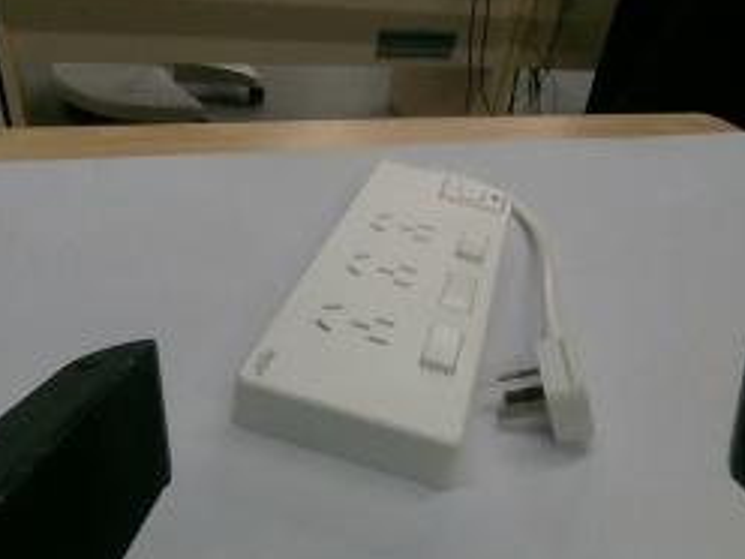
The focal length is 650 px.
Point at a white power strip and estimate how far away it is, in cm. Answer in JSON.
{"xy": [361, 365], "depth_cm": 25.2}
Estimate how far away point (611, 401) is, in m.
0.300
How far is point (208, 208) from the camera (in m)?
0.374
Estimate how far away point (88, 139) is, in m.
0.459
